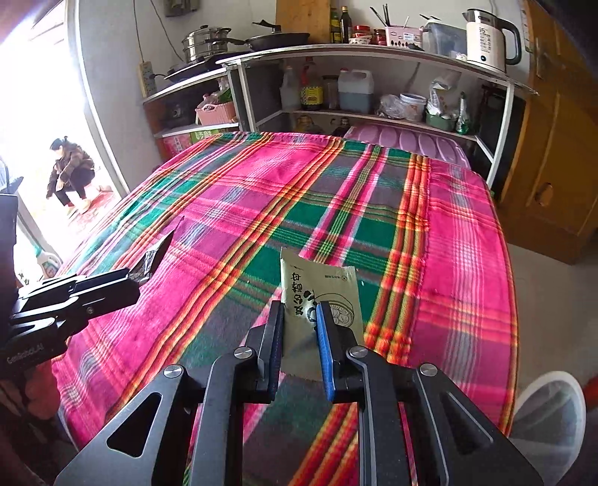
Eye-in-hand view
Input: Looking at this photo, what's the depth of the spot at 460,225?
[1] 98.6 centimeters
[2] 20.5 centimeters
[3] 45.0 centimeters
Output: [2]
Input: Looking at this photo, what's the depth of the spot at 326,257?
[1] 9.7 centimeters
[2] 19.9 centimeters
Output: [2]
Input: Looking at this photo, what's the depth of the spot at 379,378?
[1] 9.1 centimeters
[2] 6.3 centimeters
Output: [2]
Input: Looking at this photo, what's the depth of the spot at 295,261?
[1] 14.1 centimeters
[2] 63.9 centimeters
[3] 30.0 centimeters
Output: [1]
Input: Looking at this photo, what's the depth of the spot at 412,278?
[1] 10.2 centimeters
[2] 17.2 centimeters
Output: [2]
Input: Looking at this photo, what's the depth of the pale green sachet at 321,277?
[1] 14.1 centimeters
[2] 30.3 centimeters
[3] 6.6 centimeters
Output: [1]
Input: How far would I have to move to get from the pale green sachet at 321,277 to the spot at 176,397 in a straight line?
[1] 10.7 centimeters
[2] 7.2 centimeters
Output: [1]
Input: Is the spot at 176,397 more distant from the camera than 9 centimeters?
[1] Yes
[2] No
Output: [2]
